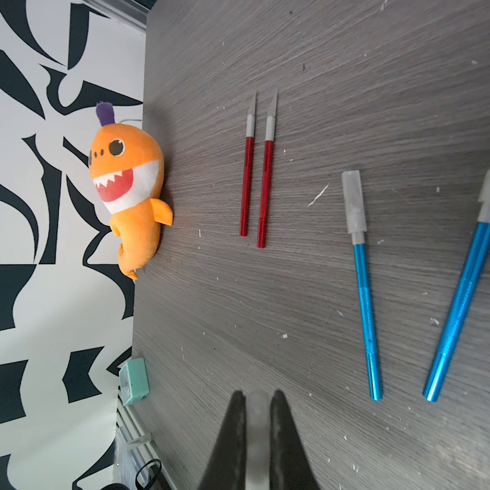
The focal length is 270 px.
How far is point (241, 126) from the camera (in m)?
0.305
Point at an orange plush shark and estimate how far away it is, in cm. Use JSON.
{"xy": [126, 157], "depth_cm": 38.5}
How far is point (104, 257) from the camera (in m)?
0.581
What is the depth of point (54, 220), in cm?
52.2
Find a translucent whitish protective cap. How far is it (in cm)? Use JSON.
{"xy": [353, 186], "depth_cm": 18.6}
